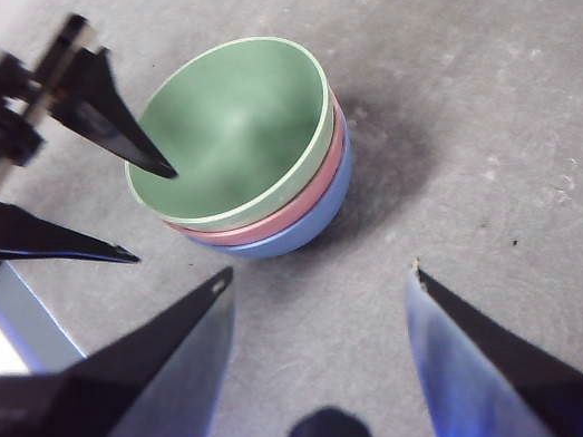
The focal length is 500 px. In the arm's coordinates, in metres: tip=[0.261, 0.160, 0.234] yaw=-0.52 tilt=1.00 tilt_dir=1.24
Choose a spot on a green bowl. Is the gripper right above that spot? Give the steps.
Green bowl: pixel (236, 129)
Going straight down, the gripper lands at: (418, 421)
Offset right in the picture ≈ -0.119 m
Offset up in the picture ≈ 0.212 m
Picture right, in the arm's axes = (cos(yaw), sin(yaw)) = (cos(-0.52), sin(-0.52)) = (0.868, -0.497)
Picture up, in the arm's axes = (-sin(yaw), cos(yaw)) = (0.497, 0.868)
Move = offset right × picture right + offset up × picture up = -0.119 × (0.868, -0.497) + 0.212 × (0.497, 0.868) = (0.002, 0.243) m
Goal = tip + move = (0.261, 0.160) + (0.002, 0.243) = (0.263, 0.403) m
Distance to move = √(0.002² + 0.243²) = 0.243 m
Lined up (within 0.02 m)? 0.243 ≥ 0.02, so no
